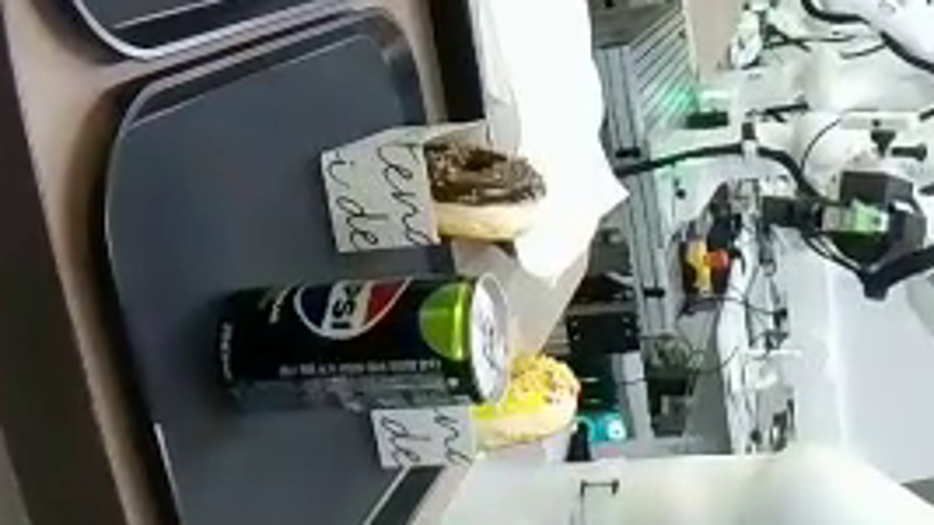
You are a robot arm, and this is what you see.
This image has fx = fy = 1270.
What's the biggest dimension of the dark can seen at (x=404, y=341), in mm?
116mm
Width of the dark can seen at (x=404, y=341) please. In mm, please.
48mm
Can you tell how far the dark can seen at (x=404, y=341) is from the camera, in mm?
460mm
